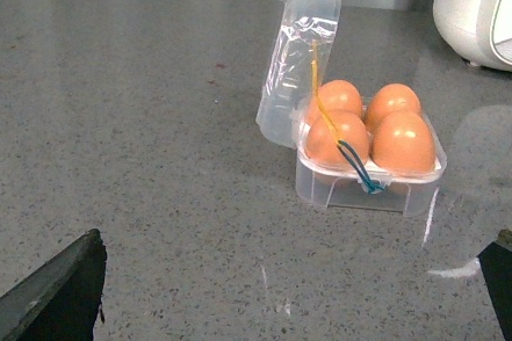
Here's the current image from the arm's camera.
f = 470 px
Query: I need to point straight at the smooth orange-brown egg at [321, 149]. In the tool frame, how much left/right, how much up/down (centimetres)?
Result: 3.6 centimeters right, then 8.0 centimeters down
